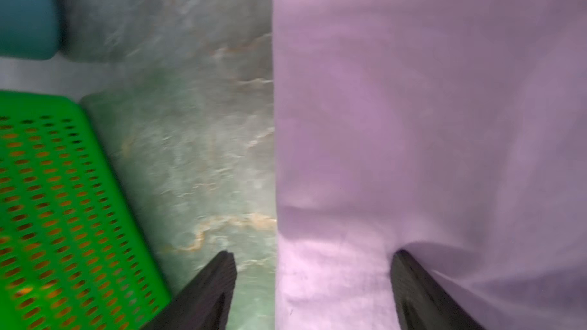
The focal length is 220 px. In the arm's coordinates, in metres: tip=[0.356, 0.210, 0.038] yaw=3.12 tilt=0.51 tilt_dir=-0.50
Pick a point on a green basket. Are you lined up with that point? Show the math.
Green basket: pixel (67, 188)
Spot straight below the gripper: (327, 239)
Error right in the picture ≈ -0.224 m
Error up in the picture ≈ -0.007 m (measured in the arm's xy plane; from this camera angle, the point appears above the landing spot)
Picture right, in the arm's axes = (cos(yaw), sin(yaw)) = (cos(3.12), sin(3.12)) = (-1.000, 0.022)
Picture up, in the arm's axes = (-sin(yaw), cos(yaw)) = (-0.022, -1.000)
Move = error right × picture right + error up × picture up = -0.224 × (-1.000, 0.022) + (-0.007) × (-0.022, -1.000) = (0.224, 0.002) m
Target = tip + move = (0.356, 0.210) + (0.224, 0.002) = (0.580, 0.212) m
Length of the move = √(0.224² + 0.002²) = 0.224 m
Lined up (within 0.02 m)? 0.224 ≥ 0.02, so no
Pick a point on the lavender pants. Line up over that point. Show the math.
Lavender pants: pixel (434, 122)
Spot straight below the gripper: (327, 239)
Error right in the picture ≈ 0.042 m
Error up in the picture ≈ 0.060 m
Picture right, in the arm's axes = (cos(yaw), sin(yaw)) = (cos(3.12), sin(3.12)) = (-1.000, 0.022)
Picture up, in the arm's axes = (-sin(yaw), cos(yaw)) = (-0.022, -1.000)
Move = error right × picture right + error up × picture up = 0.042 × (-1.000, 0.022) + 0.060 × (-0.022, -1.000) = (-0.043, -0.059) m
Target = tip + move = (0.356, 0.210) + (-0.043, -0.059) = (0.313, 0.151) m
Length of the move = √((-0.043)² + (-0.059)²) = 0.073 m
Lined up already (within 0.02 m)? 0.073 ≥ 0.02, so no
